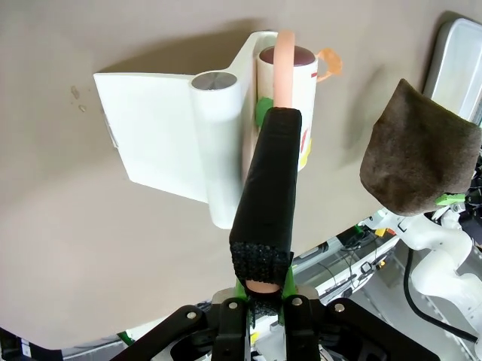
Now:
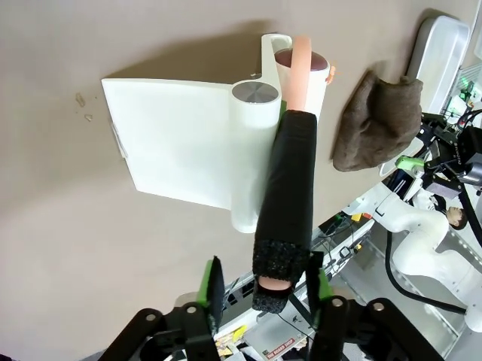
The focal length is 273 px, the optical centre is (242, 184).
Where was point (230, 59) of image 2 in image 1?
[221, 57]
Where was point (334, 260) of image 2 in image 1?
[355, 275]
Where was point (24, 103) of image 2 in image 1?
[27, 93]
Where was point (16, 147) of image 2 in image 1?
[20, 131]
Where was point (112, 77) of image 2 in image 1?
[103, 72]
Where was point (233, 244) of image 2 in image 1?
hidden
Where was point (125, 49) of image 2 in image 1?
[115, 47]
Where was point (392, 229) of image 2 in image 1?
[413, 246]
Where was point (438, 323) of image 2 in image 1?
[457, 348]
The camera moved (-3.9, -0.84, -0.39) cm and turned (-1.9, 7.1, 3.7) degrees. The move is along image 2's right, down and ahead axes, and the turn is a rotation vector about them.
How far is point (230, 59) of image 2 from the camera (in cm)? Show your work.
Same point in image 1: (221, 57)
Lens distortion: too large to triangulate
Estimated depth ≈ 19.7 cm
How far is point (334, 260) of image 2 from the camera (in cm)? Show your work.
Same point in image 1: (355, 275)
Lens distortion: too large to triangulate
Estimated depth ≈ 118.7 cm
